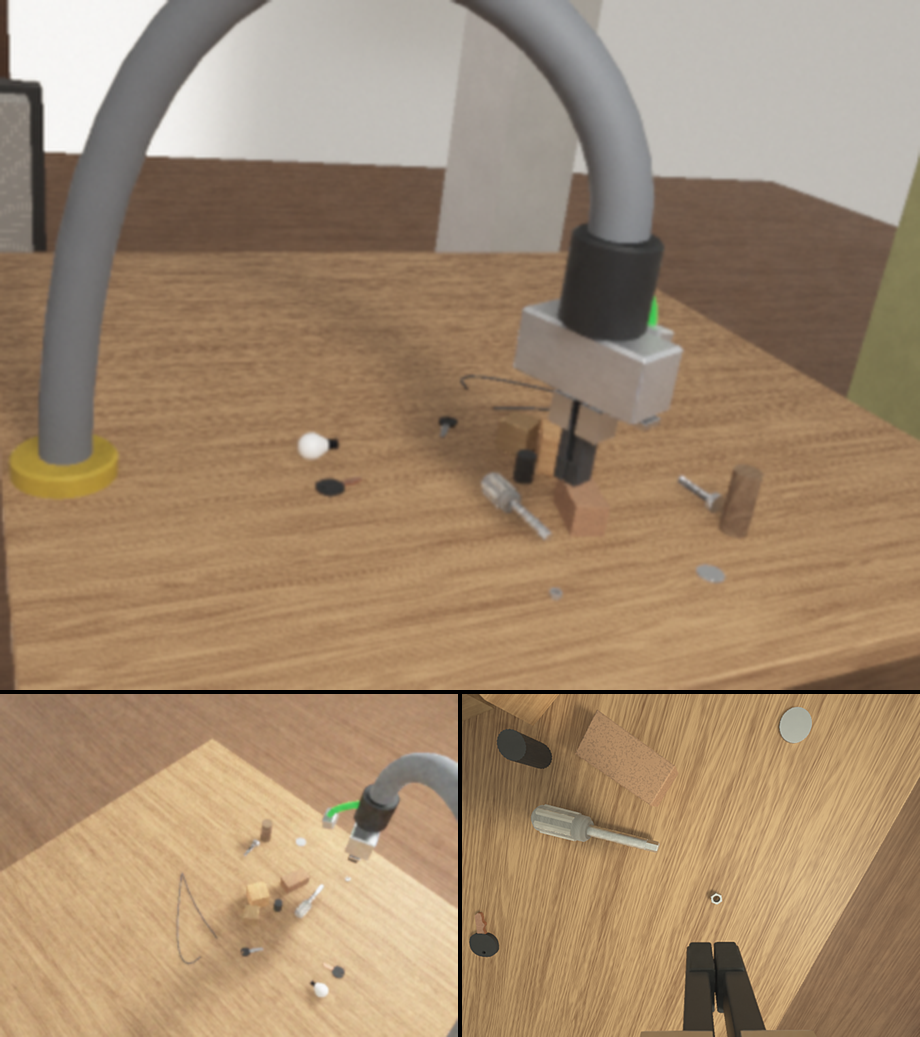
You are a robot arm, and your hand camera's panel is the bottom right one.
Q: Give an estimate of the distance between the point at <725, 877> and the coin at <795, 725>.
A: 13.4 centimetres
Q: Of the key at <483, 939> and the coin at <795, 725>, which is a longer way from the camera?
A: the key
Q: Which one's further back, the box at <627, 760> or the nut at <717, 901>?
A: the nut
